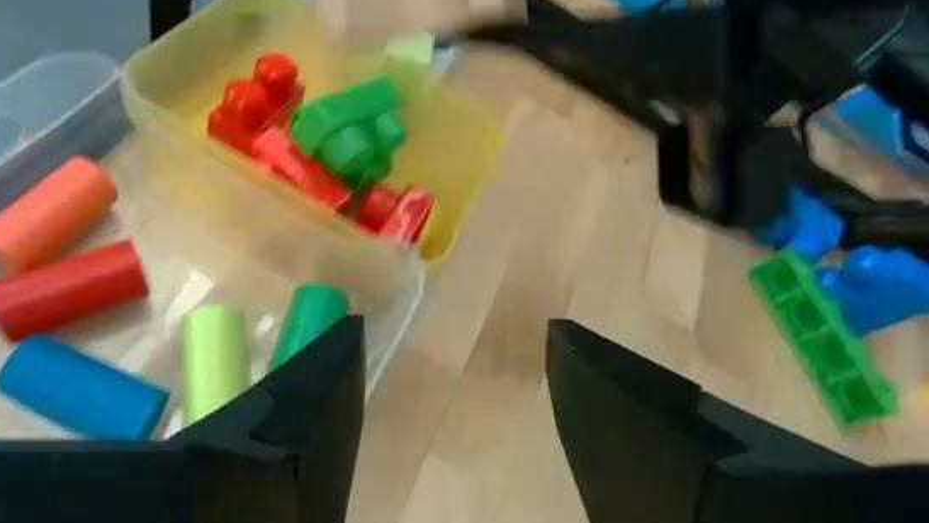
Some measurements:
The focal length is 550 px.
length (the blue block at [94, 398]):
6.3 centimeters.
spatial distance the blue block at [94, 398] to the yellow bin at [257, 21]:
24.5 centimeters.
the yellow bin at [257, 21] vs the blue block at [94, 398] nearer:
The blue block.
